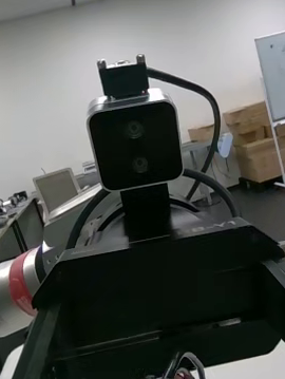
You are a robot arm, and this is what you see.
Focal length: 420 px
<question>How far from the camera would you say the spot at pixel (19, 57) is?</question>
<answer>4.68 m</answer>
<question>Judge whether the spot at pixel (232, 57) lies more than 4 m away from the camera. Write 1 for yes and 0 for no.</question>
<answer>1</answer>
<question>what is distance of the spot at pixel (203, 136) to the camera</question>
<answer>4.89 m</answer>
<question>Camera distance of the spot at pixel (258, 261)?</question>
<answer>0.19 m</answer>
<question>What's the depth of the spot at pixel (268, 37) in this frame?</question>
<answer>4.15 m</answer>
<question>Can you tell how far the spot at pixel (264, 198) is from the camera?</question>
<answer>4.59 m</answer>
<question>Guess how far the spot at pixel (283, 221) is from the lens.</question>
<answer>3.66 m</answer>
<question>The spot at pixel (258, 261) from the spot at pixel (264, 198), distance?</question>
<answer>4.59 m</answer>
